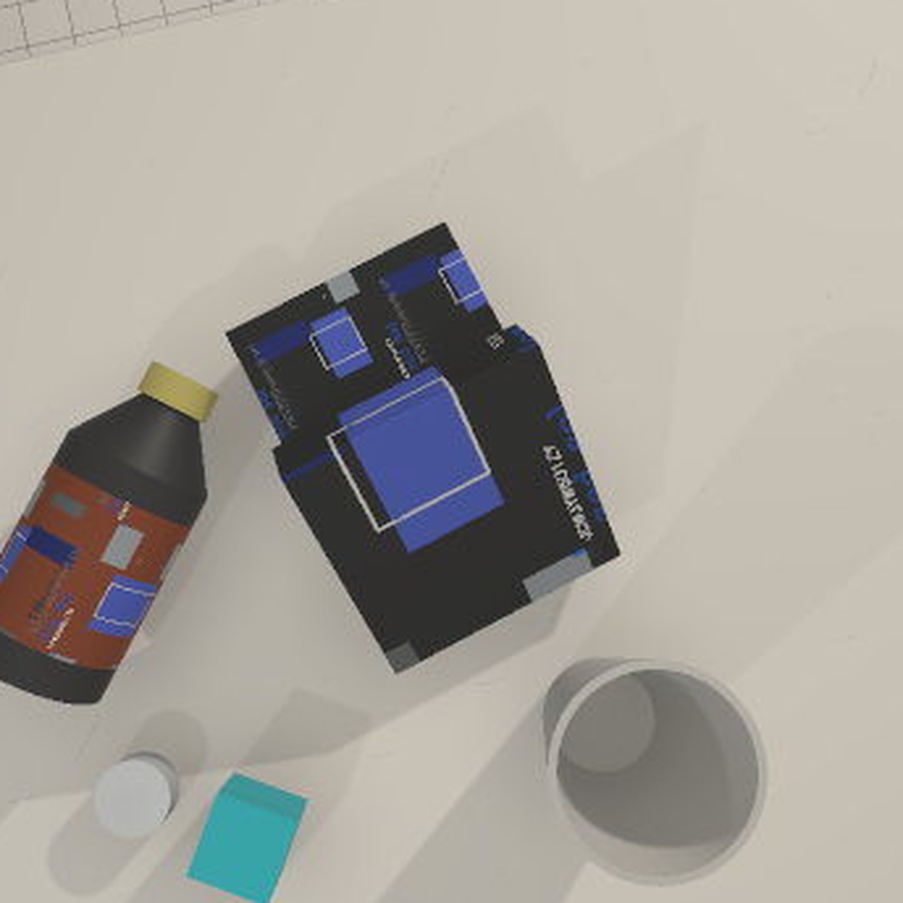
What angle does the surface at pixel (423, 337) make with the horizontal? 0 degrees
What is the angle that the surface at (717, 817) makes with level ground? 84 degrees
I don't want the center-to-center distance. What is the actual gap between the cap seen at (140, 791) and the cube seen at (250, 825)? 18mm
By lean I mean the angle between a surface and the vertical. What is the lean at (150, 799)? 90 degrees
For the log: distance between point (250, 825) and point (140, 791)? 51mm
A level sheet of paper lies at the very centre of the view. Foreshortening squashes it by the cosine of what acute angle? 6 degrees
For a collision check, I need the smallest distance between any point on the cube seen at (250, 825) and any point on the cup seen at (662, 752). 99mm
